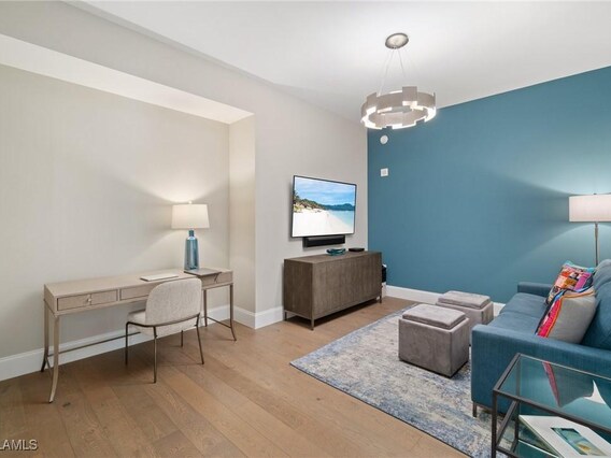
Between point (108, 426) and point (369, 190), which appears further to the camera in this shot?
point (369, 190)

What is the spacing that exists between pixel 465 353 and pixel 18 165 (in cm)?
404

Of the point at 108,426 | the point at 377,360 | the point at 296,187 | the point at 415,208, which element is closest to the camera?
the point at 108,426

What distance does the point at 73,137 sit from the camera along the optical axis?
2.63 meters

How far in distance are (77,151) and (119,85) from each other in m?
0.71

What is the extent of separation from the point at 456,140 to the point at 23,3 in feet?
15.2

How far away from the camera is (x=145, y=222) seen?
3076 millimetres

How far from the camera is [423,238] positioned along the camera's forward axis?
449 cm

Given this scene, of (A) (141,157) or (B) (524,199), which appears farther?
(B) (524,199)

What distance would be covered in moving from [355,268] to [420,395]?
2019 millimetres

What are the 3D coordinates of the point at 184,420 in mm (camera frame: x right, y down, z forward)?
(-768, 1221, 1869)

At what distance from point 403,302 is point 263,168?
2920 millimetres

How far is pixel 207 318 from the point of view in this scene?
11.5 ft

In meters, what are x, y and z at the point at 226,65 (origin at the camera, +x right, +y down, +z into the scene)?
(-0.84, -1.74, 3.11)

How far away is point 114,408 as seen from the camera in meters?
2.00

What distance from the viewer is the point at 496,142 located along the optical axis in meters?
3.82

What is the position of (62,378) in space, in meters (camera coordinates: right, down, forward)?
(-1.93, 1.19, 2.35)

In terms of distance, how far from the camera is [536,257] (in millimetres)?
3538

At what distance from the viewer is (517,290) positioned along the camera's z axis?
332 centimetres

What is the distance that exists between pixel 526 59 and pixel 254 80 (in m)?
2.88

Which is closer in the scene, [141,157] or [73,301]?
[73,301]

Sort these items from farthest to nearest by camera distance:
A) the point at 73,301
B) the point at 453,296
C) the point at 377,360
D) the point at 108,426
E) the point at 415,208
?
the point at 415,208
the point at 453,296
the point at 377,360
the point at 73,301
the point at 108,426

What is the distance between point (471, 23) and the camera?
240 centimetres
